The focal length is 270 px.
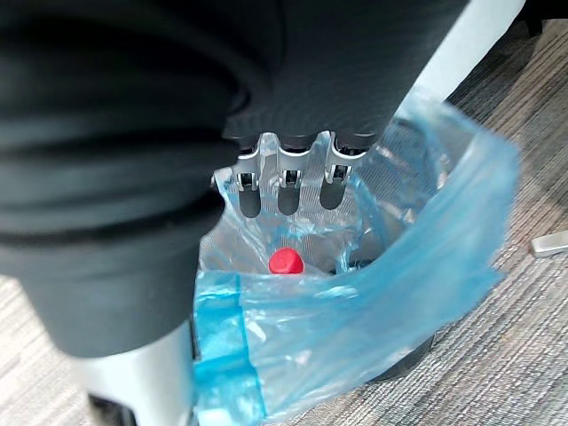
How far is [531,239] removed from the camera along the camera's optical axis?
332 millimetres

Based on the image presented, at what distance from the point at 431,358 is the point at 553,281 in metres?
0.164

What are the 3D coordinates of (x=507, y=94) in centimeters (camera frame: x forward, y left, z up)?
(45.4, -39.6, 22.2)

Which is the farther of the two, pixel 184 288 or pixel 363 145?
pixel 363 145

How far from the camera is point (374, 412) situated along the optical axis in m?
0.305

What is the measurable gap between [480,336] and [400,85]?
0.344 metres

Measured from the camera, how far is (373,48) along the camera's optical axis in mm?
62

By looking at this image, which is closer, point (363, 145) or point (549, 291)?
point (363, 145)

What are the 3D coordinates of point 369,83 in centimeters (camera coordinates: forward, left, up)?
(7.0, -2.4, 3.6)

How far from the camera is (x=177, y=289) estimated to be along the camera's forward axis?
0.222 ft

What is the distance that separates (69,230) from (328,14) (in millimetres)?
67

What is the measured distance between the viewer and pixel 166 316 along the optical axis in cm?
7.0

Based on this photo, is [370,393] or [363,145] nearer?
[363,145]

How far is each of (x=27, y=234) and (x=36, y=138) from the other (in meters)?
0.018

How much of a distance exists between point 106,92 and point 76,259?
0.105ft

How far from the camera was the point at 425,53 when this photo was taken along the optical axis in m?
0.067

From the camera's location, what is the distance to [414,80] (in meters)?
0.074

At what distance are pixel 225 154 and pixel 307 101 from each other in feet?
0.093

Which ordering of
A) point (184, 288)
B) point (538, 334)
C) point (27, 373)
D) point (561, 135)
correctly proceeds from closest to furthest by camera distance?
point (184, 288) < point (538, 334) < point (561, 135) < point (27, 373)

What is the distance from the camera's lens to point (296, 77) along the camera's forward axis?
0.213 feet

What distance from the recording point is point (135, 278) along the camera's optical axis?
0.060m

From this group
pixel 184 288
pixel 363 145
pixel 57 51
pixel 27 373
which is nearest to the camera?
pixel 57 51

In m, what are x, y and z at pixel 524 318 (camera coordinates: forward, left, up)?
(0.294, -0.276, -0.105)
